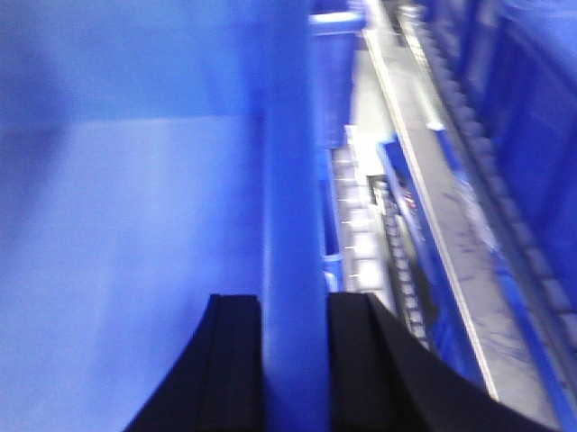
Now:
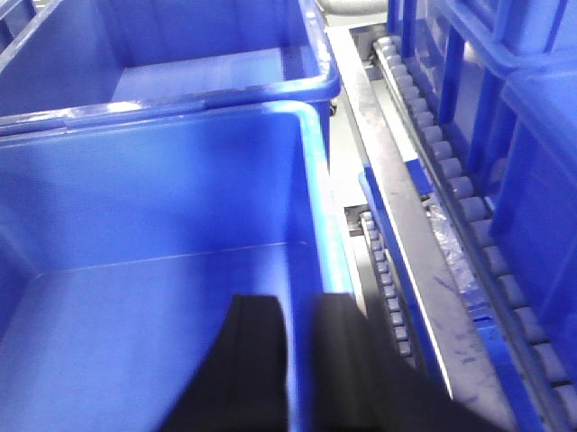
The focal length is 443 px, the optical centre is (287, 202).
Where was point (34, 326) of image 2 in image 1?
hidden
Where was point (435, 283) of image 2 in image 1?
[443, 196]
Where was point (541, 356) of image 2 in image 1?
[532, 260]
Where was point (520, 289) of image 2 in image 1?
[518, 208]
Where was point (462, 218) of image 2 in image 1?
[472, 156]
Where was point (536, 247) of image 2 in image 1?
[534, 165]
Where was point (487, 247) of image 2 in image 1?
[492, 178]
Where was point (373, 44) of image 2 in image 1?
[400, 12]
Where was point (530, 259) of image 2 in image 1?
[528, 178]
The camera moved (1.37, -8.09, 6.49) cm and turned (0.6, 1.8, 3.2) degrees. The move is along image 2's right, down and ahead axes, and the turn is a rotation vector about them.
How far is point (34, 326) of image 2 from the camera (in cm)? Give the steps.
Same point in image 1: hidden, so can't triangulate
Depth ≈ 42.2 cm
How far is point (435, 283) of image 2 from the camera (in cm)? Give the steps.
Same point in image 1: (443, 196)
Lens distortion: small
Corrected for the turn = (443, 196) rotated by (-0.6, -1.8, -3.2) degrees = (427, 192)
Parallax in y = 192 − 283 = -91 px
Pixels from centre = 192 − 202 = -10 px
Depth = (focal length × move down − pixels from centre × move ahead) / parallax = (443 × (-8.09) − (-10) × 6.49) / (-91) = (-3583.87 − (-64.9)) / (-91) = -3518.97 / (-91) = 38.7 cm
